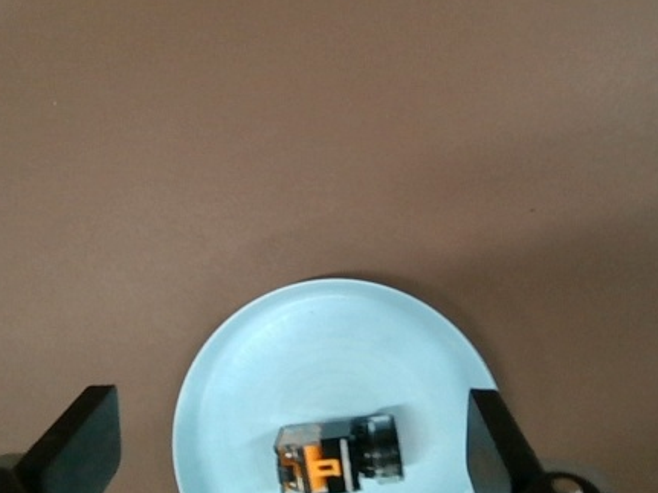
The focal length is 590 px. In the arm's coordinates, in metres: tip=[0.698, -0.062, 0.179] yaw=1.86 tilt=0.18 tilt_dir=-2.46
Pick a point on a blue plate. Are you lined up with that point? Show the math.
Blue plate: at (322, 350)
Going straight down, the gripper lands at: (334, 330)
Gap right in the image ≈ -0.008 m
Gap up in the image ≈ -0.011 m
Image right, in the arm's axes = (cos(yaw), sin(yaw)) = (cos(1.86), sin(1.86)) = (-0.285, 0.958)
Image up, in the arm's axes = (-sin(yaw), cos(yaw)) = (-0.958, -0.285)
Move = gap right * image right + gap up * image up = -0.008 * (-0.285, 0.958) + (-0.011) * (-0.958, -0.285) = (0.013, -0.005) m
Goal = tip + move = (0.698, -0.062) + (0.013, -0.005) = (0.711, -0.067) m
Distance to move = sqrt(0.013^2 + (-0.005)^2) = 0.014 m
Lined up (within 0.02 m)? 0.014 < 0.02, so yes
